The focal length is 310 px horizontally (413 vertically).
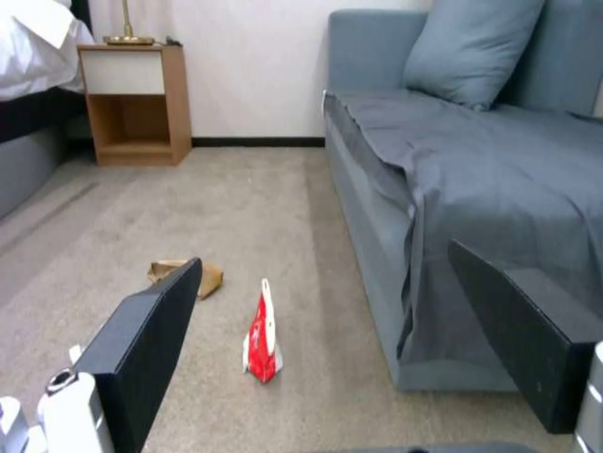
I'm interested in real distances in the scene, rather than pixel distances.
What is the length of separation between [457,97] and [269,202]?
0.76 metres

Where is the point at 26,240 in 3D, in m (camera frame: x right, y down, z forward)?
(-0.886, 0.042, 0.985)

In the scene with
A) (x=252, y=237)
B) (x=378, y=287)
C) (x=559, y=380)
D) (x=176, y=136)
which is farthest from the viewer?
(x=176, y=136)

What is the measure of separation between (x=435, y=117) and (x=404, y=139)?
0.29 metres

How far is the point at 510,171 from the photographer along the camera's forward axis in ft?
1.66

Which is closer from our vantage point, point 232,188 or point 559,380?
point 559,380

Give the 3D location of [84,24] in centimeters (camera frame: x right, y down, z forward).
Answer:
(-114.5, -78.6, 161.1)

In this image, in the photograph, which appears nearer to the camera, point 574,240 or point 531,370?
point 531,370

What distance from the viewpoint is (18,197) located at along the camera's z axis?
1.18 meters

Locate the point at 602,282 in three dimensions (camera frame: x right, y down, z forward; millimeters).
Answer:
(419, 62, 428)

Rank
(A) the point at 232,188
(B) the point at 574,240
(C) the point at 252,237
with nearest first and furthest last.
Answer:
(B) the point at 574,240, (C) the point at 252,237, (A) the point at 232,188

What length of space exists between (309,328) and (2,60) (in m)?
1.25

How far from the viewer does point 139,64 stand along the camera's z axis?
144.0cm

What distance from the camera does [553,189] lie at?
17.83 inches

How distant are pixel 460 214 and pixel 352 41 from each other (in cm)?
139.1

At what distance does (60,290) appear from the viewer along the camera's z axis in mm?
792

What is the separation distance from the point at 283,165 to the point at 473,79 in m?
0.92

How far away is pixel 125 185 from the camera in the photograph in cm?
138.2

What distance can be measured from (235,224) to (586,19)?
46.36 inches

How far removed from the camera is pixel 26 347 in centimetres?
64.3

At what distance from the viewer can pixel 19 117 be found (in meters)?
1.18

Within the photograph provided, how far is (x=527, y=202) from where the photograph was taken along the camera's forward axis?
16.79 inches

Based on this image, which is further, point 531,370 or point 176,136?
point 176,136
